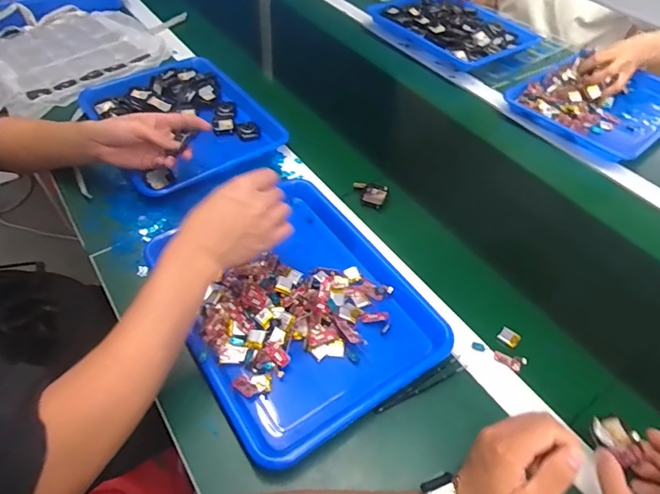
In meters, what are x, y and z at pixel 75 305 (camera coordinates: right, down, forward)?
(-0.345, 0.080, 0.623)

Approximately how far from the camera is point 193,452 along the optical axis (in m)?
0.516

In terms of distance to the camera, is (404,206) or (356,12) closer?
(404,206)

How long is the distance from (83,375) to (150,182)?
352 millimetres

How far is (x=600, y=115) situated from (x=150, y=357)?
0.822 m

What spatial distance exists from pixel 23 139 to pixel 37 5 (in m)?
0.524

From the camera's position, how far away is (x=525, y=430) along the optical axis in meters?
0.361

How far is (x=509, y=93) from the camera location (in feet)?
2.776

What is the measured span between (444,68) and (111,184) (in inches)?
25.87

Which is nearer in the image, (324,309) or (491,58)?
(324,309)

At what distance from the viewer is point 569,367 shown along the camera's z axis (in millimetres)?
527

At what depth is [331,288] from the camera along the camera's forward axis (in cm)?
53.8

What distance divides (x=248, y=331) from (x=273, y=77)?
4.258 feet

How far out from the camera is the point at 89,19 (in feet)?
3.299

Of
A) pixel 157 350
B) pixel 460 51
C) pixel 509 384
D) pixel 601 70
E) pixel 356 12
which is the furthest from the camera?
pixel 356 12

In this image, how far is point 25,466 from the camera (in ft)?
1.225

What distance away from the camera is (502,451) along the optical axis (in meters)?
0.354

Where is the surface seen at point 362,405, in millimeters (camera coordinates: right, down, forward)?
(32, 158, 458)

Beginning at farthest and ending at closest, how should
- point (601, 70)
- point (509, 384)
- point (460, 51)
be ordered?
point (460, 51) → point (601, 70) → point (509, 384)

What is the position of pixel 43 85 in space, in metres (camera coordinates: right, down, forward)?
(-0.520, -0.293, 0.835)

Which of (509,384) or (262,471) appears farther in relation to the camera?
(509,384)

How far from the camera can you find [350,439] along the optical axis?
18.31 inches

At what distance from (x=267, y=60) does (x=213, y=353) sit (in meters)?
1.300
